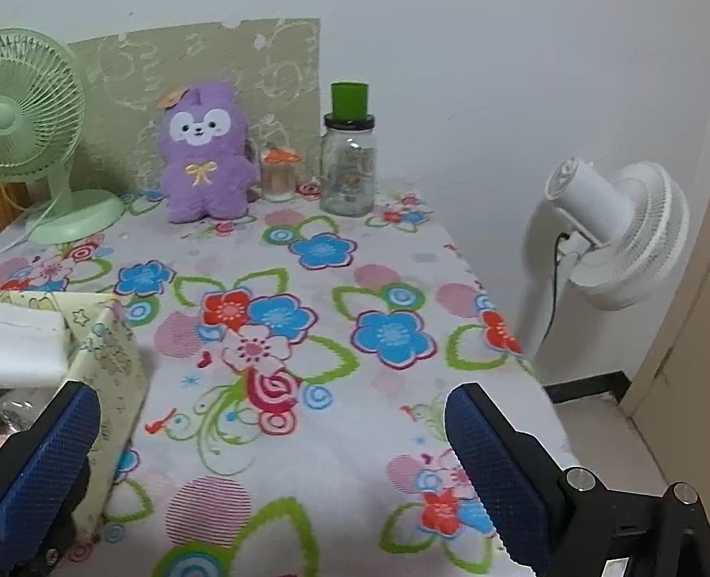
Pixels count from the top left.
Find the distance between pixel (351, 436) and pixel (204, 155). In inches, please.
About 17.4 inches.
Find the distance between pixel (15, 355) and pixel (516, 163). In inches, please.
About 32.7 inches.
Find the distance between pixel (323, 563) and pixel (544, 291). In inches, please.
About 35.2 inches.
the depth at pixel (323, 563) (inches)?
About 8.9 inches.
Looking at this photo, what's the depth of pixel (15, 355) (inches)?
About 7.8 inches.
